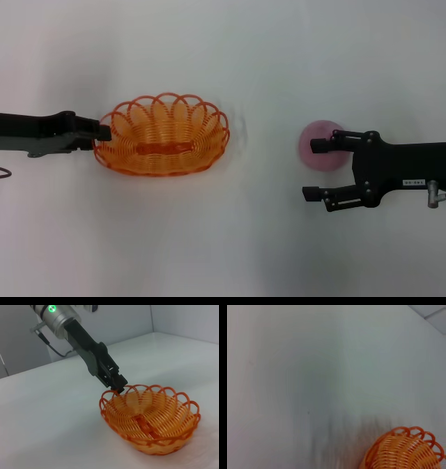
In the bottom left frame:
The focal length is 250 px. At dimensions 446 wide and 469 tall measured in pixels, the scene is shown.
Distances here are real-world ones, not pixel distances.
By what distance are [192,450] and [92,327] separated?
640mm

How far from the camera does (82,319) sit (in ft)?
2.79

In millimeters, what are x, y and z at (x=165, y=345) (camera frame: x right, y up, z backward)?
(169, 125, -758)

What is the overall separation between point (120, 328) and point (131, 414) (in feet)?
1.83

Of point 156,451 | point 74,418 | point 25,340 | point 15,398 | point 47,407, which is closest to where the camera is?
point 156,451

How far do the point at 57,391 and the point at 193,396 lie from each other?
12.49 inches

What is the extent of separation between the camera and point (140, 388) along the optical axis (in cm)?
51.5

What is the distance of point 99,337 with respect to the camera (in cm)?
89.2

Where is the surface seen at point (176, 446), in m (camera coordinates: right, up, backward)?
(0.082, -0.072, -0.305)

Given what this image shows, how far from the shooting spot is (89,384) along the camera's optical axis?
1.983 ft

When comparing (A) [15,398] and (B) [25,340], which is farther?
(B) [25,340]

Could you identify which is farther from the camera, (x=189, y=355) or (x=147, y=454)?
(x=189, y=355)

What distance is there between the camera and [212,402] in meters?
0.41

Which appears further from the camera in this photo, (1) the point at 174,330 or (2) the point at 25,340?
(2) the point at 25,340

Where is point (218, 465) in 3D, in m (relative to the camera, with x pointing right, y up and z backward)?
(0.126, -0.091, -0.292)

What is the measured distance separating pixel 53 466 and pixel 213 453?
214 millimetres

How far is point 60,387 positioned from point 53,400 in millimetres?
63

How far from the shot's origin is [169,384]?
1.673ft

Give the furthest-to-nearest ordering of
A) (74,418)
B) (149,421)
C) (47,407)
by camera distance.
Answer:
(47,407) > (74,418) > (149,421)

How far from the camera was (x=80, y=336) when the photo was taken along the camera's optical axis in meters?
0.39

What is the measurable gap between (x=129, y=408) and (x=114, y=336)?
0.53 metres

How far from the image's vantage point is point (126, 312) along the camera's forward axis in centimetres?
89.3

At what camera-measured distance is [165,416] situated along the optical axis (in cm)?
38.5
